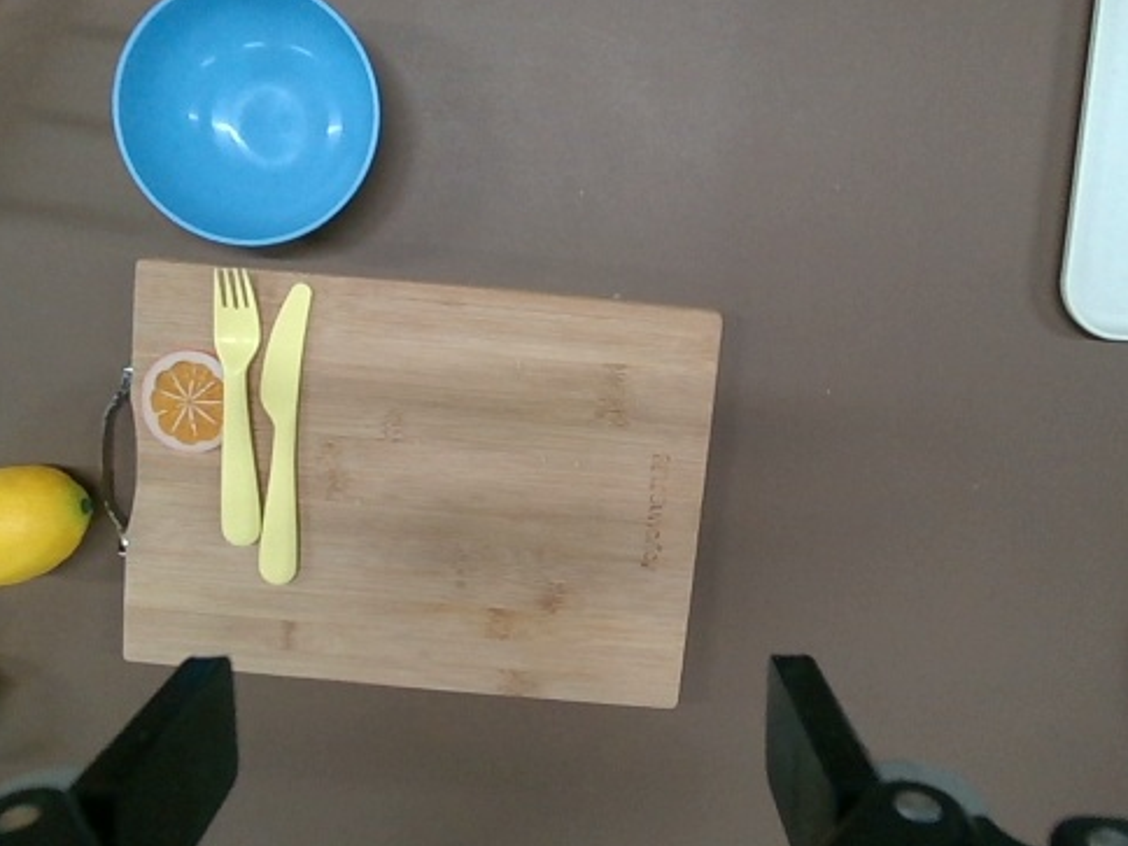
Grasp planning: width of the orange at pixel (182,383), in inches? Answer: roughly 1.8 inches
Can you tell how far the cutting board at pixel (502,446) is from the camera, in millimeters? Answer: 512 millimeters.
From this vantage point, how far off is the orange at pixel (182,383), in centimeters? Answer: The depth is 50.0 centimeters.
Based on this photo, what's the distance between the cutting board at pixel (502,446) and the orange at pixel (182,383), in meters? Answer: About 0.181 meters apart.
